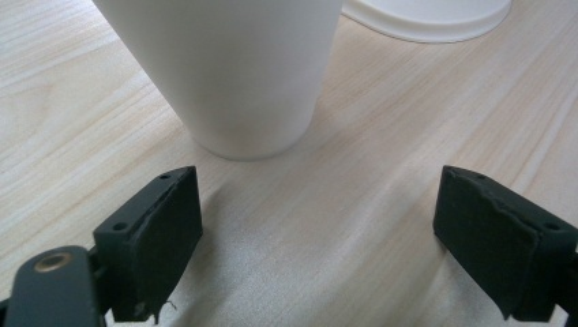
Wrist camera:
Answer this for the image: the spot at 494,230 closer to the camera than the spot at 19,232? -> yes
Is it the spot at 258,304 or the spot at 14,126 that's closer to the camera? Use a full sentence. -> Looking at the spot at 258,304 and the spot at 14,126, what sits nearer the lens is the spot at 258,304.
Give me the range from the camera to the spot at 397,250. Use centimetres. Use a full sentence. -> The spot at 397,250 has a depth from the camera of 10.0 centimeters.
Tell me which of the spot at 372,235 and the spot at 154,135 is more distant from the lens. Use a full sentence. -> From the camera's viewpoint, the farther of the spot at 372,235 and the spot at 154,135 is the spot at 154,135.
